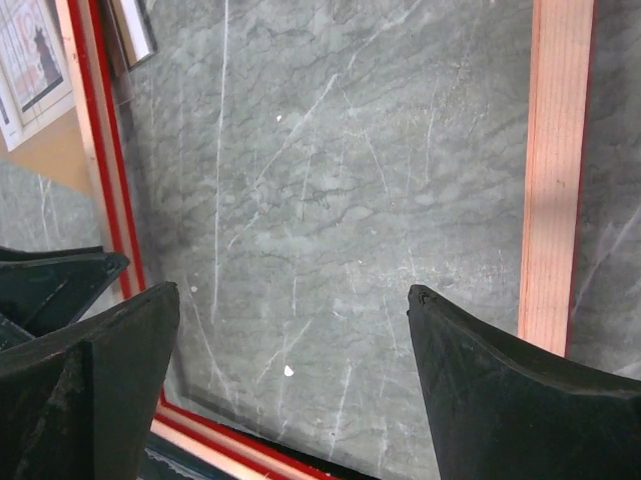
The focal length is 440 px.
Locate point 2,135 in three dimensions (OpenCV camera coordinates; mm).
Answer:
(-364, -120, 482)

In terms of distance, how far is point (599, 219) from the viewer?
0.603 feet

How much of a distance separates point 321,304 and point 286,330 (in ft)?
0.138

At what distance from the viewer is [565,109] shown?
168 millimetres

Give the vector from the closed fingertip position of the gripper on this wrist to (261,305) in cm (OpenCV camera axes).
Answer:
(-3.3, 3.0, 16.9)

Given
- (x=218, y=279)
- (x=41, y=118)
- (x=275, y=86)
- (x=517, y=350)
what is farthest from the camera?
(x=41, y=118)

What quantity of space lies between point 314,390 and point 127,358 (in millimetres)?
226

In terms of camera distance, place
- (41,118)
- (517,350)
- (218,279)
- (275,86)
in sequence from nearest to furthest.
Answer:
1. (517,350)
2. (275,86)
3. (218,279)
4. (41,118)

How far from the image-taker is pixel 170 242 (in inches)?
14.22

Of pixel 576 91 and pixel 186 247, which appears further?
pixel 186 247

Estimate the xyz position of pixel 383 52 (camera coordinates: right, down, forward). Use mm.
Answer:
(31, -93, 215)

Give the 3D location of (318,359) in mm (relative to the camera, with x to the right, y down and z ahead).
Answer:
(-1, 83, 301)

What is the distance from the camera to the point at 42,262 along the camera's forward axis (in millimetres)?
290

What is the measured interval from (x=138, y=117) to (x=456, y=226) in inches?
10.22

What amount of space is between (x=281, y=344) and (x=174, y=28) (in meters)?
0.233

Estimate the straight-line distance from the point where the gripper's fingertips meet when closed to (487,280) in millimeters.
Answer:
116

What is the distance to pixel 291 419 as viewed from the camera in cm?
33.7

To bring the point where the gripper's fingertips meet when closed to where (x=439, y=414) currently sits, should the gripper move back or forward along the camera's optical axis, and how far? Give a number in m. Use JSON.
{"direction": "back", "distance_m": 0.035}

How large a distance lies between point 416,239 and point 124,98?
0.260 m

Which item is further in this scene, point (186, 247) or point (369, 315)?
point (186, 247)

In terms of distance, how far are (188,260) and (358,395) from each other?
0.171m

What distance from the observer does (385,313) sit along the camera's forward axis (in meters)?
0.259

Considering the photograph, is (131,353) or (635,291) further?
(635,291)

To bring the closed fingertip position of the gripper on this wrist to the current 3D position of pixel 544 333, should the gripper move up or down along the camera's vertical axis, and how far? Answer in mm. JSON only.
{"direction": "down", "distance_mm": 24}

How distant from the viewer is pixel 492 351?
0.286 feet

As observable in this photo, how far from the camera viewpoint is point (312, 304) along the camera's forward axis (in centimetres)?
29.0

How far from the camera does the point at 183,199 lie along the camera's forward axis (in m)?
0.335
